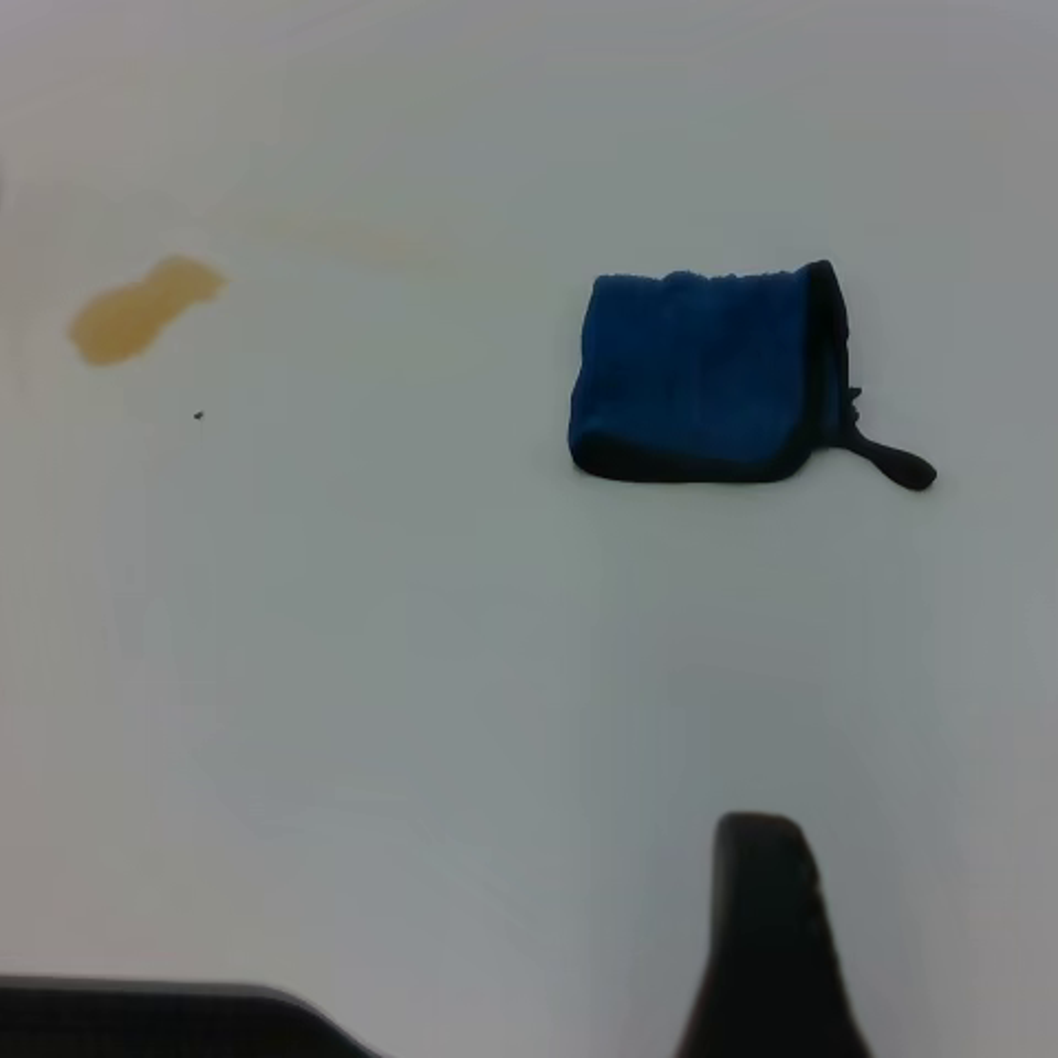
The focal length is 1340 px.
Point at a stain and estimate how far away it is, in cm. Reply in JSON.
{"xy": [144, 309], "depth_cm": 63.1}
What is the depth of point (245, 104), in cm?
70.5
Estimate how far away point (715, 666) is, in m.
0.52
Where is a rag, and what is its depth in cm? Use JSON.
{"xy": [702, 375], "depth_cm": 58.6}
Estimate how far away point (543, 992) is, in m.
0.46
